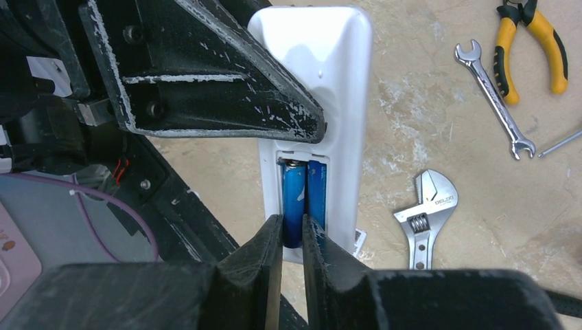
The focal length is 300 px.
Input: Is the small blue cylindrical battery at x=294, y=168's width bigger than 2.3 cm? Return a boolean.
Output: false
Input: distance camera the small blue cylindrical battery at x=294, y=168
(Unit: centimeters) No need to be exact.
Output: about 13 cm
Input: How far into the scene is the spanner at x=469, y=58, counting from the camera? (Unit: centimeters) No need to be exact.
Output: about 31 cm
